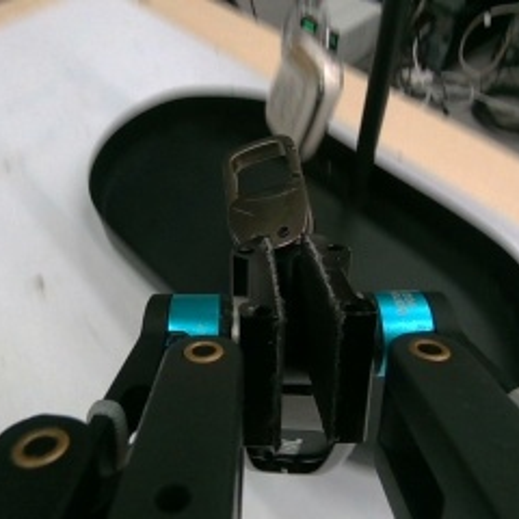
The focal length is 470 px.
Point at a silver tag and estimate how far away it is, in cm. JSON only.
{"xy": [303, 81], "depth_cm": 22.5}
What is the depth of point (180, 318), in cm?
8.9
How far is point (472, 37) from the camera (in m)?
1.39
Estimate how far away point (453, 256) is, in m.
0.28
